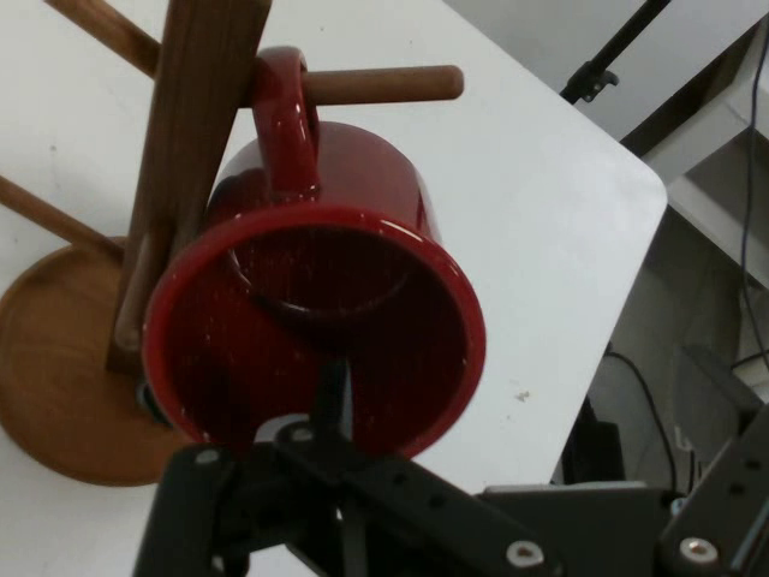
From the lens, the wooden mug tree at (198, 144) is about 0.216 m away.
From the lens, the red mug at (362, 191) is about 0.205 m away.
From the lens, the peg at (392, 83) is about 0.196 m away.
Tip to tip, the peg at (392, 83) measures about 0.043 m.
